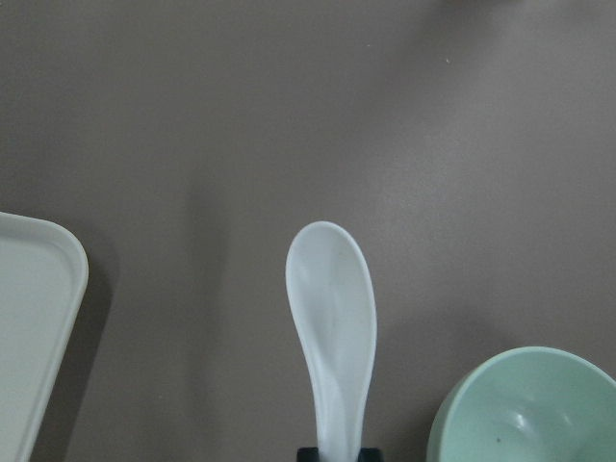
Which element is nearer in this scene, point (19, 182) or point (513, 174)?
point (19, 182)

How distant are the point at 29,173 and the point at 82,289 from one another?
9.0 cm

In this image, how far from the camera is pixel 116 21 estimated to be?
33.8cm

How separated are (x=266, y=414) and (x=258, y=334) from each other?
46 millimetres

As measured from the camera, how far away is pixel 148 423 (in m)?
0.247

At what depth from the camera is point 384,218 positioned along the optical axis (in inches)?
12.72

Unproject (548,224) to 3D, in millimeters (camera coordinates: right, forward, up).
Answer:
(188, 350, 7)

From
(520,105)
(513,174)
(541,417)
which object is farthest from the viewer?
(520,105)

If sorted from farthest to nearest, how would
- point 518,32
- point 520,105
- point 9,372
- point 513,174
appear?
point 518,32 → point 520,105 → point 513,174 → point 9,372

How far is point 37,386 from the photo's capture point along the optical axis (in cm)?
24.2

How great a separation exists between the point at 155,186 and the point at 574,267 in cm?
31.2

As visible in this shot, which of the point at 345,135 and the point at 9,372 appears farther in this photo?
the point at 345,135

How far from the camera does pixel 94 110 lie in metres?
0.308

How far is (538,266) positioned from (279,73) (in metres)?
0.246

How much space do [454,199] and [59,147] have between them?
0.921 ft

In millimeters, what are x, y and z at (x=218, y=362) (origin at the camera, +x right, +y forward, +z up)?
(-53, 266, -76)

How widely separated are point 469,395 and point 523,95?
0.887ft

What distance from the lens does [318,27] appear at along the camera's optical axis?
376 mm

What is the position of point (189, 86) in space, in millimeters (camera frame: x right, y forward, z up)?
(-88, 330, 109)

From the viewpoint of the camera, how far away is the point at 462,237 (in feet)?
1.084

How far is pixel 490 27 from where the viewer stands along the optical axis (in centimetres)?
41.8

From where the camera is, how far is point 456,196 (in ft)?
1.123

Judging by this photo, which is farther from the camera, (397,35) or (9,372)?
(397,35)
